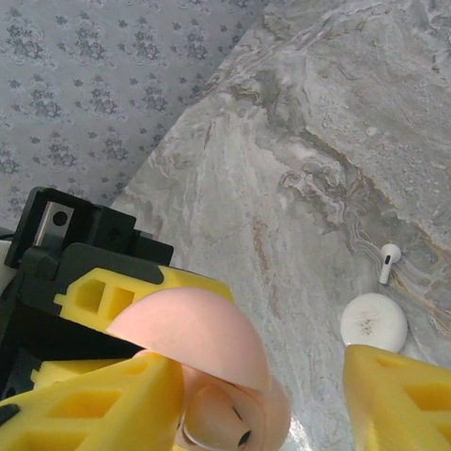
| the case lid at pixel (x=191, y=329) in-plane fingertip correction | left 1.6 centimeters, then up 1.5 centimeters |
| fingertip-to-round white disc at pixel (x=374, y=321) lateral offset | right 8.5 centimeters |
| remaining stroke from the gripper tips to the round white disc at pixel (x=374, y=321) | 14.2 centimeters |
